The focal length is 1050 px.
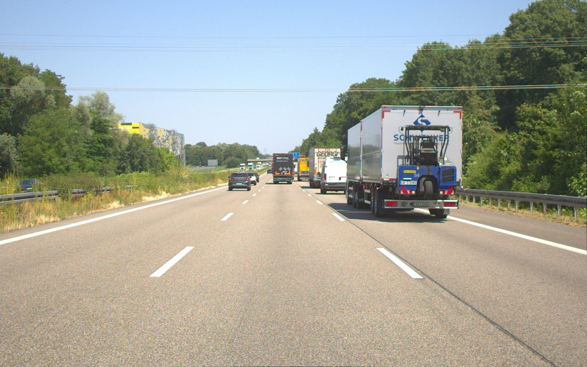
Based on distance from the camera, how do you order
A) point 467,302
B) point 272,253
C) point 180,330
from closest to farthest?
point 180,330 < point 467,302 < point 272,253

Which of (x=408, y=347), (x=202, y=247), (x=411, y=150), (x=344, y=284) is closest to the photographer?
(x=408, y=347)

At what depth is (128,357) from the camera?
847 centimetres

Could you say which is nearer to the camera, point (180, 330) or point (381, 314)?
point (180, 330)

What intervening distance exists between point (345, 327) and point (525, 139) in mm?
45960

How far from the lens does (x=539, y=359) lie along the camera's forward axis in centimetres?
854

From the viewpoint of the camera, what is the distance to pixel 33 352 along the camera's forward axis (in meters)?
8.72

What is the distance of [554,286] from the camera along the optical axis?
14019 mm

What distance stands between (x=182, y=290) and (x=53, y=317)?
105 inches

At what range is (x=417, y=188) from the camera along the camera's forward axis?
30.5 m

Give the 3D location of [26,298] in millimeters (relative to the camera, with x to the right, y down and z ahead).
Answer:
(-3118, 1385, 12313)

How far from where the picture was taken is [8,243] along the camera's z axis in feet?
69.5

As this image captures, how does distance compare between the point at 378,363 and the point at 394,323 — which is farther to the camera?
the point at 394,323

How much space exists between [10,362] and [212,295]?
15.6 ft

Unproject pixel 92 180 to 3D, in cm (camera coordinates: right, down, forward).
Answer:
(-852, 5, 4490)

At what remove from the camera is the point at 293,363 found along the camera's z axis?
828 cm

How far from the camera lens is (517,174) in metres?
57.1

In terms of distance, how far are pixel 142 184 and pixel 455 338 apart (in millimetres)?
45318

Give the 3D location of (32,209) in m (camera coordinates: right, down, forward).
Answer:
(-8.43, 0.95, 34.06)

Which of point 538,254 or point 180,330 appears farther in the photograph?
point 538,254

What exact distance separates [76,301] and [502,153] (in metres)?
53.2

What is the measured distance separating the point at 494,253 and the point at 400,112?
12.8 m

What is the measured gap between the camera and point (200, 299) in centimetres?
1239
